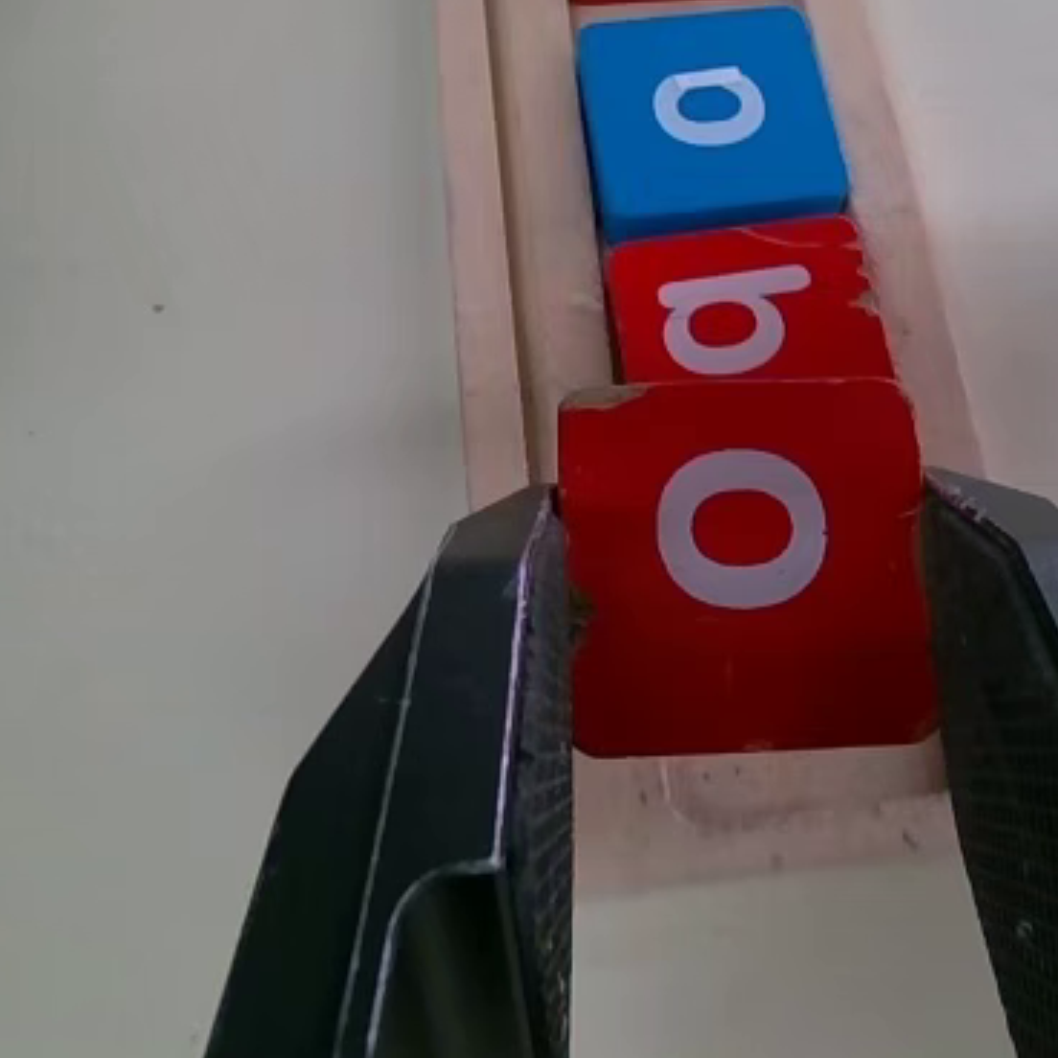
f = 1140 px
Does the wooden tray located at column 723, row 815 come after or before the image centre in a left-to-right scan? Answer in JSON.
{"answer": "after"}

If the photo were mistakenly rotated 180 degrees and then flipped top-to-bottom, which side of centre would the blue block located at column 711, row 125 be on, right or left? Answer in JSON.
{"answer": "left"}

